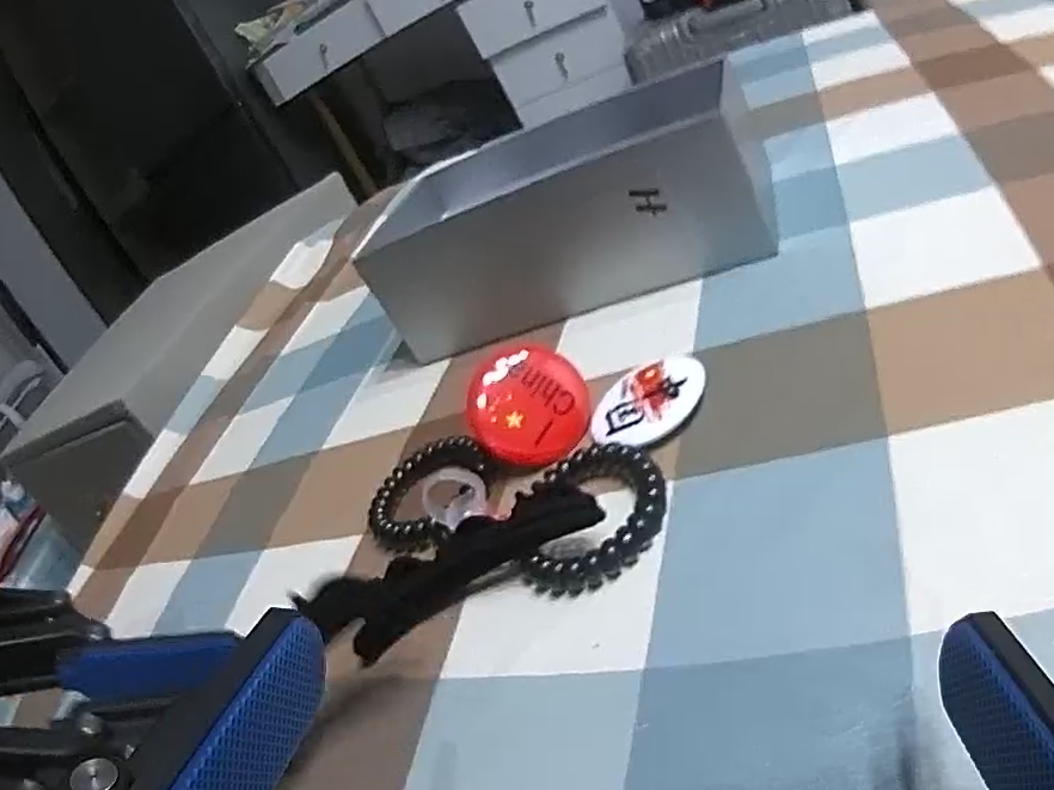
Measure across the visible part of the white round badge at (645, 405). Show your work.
Actual span ≈ 4.3 cm
Edge pixels: (589, 434), (705, 376)
Span in pixels = sqrt((705 - 589)^2 + (434 - 376)^2) = 130 px
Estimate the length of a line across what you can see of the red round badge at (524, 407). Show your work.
Actual span ≈ 4.1 cm
Edge pixels: (485, 448), (569, 363)
Span in pixels = sqrt((569 - 485)^2 + (448 - 363)^2) = 120 px
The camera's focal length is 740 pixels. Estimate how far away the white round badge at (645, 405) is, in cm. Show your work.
Depth = focal length * actual span / span in pixels = 740 * 4.3 / 130 = 24.5 cm
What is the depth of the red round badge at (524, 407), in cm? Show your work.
Depth = focal length * actual span / span in pixels = 740 * 4.1 / 120 = 25.3 cm
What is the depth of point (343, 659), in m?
0.216
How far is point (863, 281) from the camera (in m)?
0.253
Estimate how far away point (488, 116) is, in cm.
188.5
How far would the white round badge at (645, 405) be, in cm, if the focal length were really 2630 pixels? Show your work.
Depth = focal length * actual span / span in pixels = 2630 * 4.3 / 130 = 87.0 cm
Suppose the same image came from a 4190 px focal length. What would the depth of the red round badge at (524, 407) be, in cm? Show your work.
Depth = focal length * actual span / span in pixels = 4190 * 4.1 / 120 = 143.2 cm
